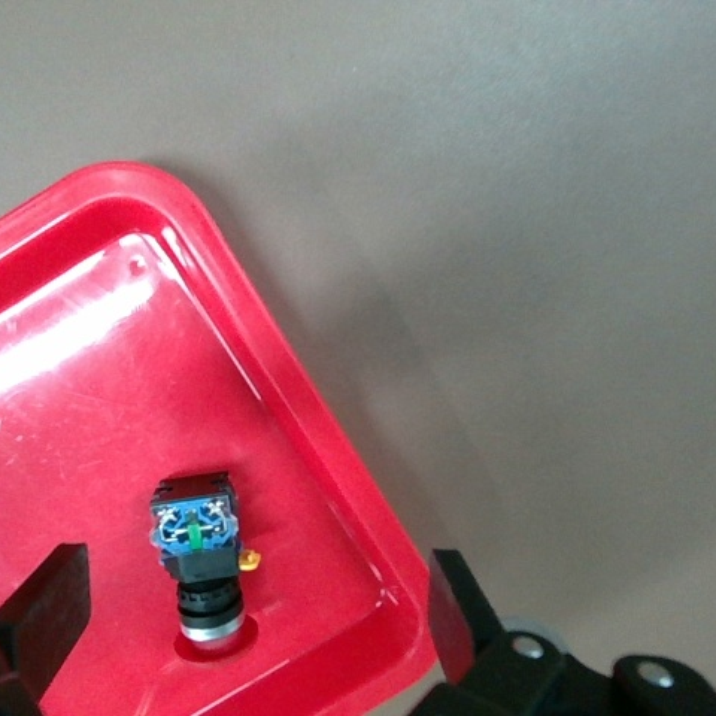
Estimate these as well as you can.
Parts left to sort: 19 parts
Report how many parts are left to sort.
19 parts
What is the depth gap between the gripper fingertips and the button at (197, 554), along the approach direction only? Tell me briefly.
About 7.6 cm, forward only.
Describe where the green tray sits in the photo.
The tray is red, at lower left.
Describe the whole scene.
A glossy red tray with rounded corners rests on a plain grey surface. Inside it lies a small component with a black and blue body, a yellow tab and a silver ring at one end. Two black gripper jaws reach in from the bottom of the view.
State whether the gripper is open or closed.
The gripper is open, with its jaws spread wide apart.
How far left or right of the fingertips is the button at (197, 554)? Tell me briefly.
Best guess: 3.2 cm left.
